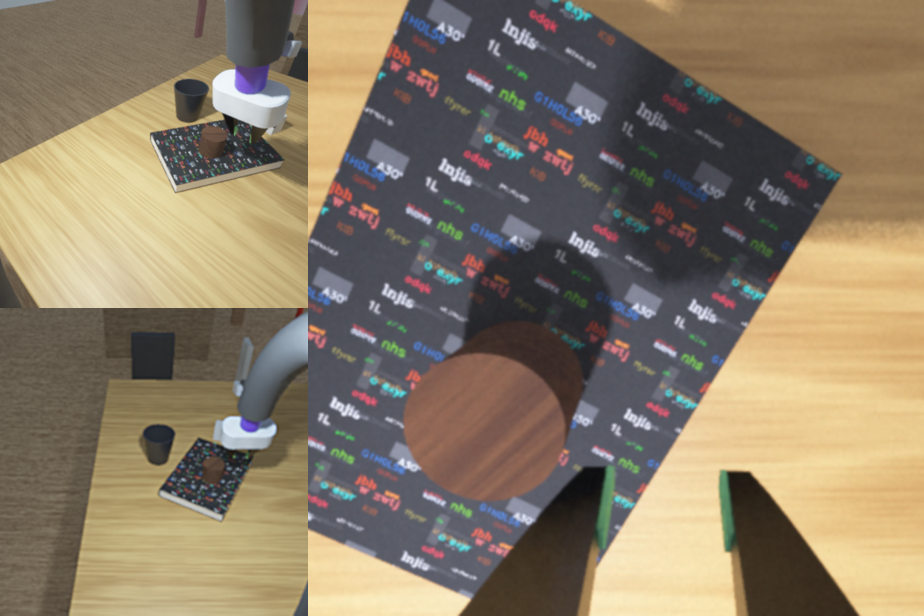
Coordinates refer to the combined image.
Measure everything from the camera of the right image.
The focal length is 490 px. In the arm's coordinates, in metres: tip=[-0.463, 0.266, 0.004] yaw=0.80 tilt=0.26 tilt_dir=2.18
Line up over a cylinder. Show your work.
Cylinder: pixel (495, 410)
Where the gripper would land: (660, 388)
Offset right in the image: about -0.052 m
Offset up in the image: about 0.008 m (measured in the arm's xy plane; from this camera angle, the point appears below the landing spot)
Image right, in the arm's axes = (cos(yaw), sin(yaw)) = (cos(0.80), sin(0.80)) = (0.697, 0.717)
Image up, in the arm's axes = (-sin(yaw), cos(yaw)) = (-0.717, 0.697)
Move = offset right * image right + offset up * image up = -0.052 * (0.697, 0.717) + 0.008 * (-0.717, 0.697) = (-0.042, -0.032) m
Goal = tip + move = (-0.463, 0.266) + (-0.042, -0.032) = (-0.505, 0.234) m
Distance to move = sqrt((-0.042)^2 + (-0.032)^2) = 0.053 m
Lined up before moving (within 0.02 m)? 0.053 >= 0.02, so no
